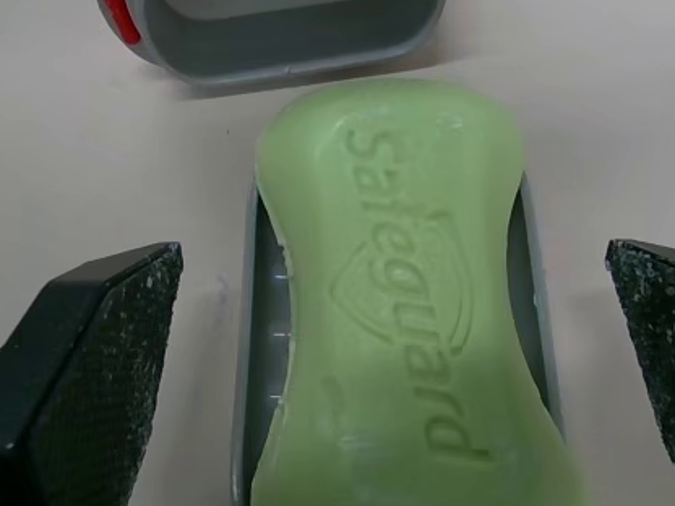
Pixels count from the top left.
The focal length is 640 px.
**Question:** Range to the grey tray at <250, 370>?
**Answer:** roughly 10.7 centimetres

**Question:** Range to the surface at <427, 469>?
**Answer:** roughly 8.3 centimetres

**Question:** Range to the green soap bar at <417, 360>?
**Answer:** roughly 8.8 centimetres

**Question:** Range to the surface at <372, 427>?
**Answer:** roughly 8.5 centimetres

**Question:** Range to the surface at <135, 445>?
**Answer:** roughly 8.1 centimetres

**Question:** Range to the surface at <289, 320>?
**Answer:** roughly 11.1 centimetres

